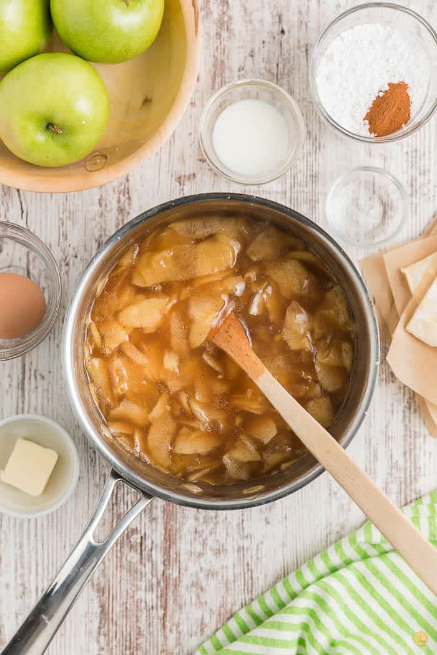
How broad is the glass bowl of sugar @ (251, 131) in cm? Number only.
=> 7.4
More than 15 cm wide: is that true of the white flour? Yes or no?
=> no
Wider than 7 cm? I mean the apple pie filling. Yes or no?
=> yes
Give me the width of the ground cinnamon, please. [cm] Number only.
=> 2.8
